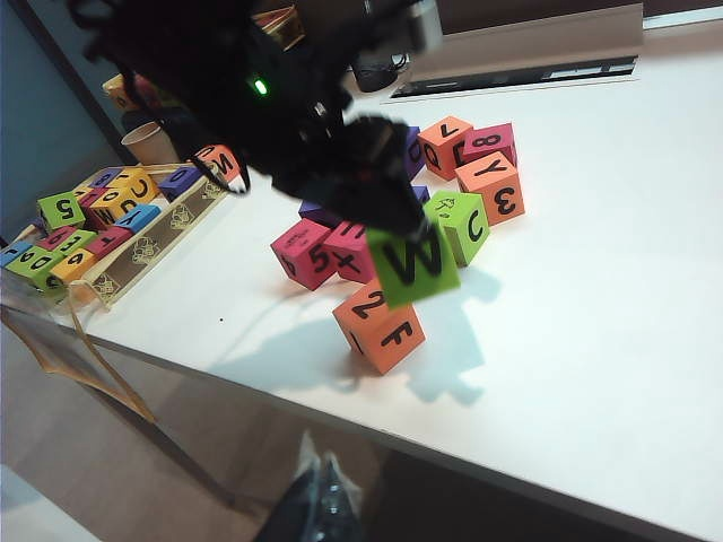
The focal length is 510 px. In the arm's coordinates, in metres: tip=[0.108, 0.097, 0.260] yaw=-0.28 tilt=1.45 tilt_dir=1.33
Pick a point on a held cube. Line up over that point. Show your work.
Held cube: pixel (414, 267)
Where the gripper would land: below the image
Gap right in the image ≈ -0.006 m
Gap up in the image ≈ 0.214 m
Image right, in the arm's axes = (cos(yaw), sin(yaw)) = (cos(-0.28), sin(-0.28)) = (0.961, -0.276)
Image up, in the arm's axes = (-sin(yaw), cos(yaw)) = (0.276, 0.961)
Move = gap right × image right + gap up × image up = -0.006 × (0.961, -0.276) + 0.214 × (0.276, 0.961) = (0.053, 0.207) m
Goal = tip + move = (0.108, 0.097) + (0.053, 0.207) = (0.161, 0.304) m
Distance to move = √(0.053² + 0.207²) = 0.214 m
Already lined up (within 0.02 m)? 0.214 ≥ 0.02, so no
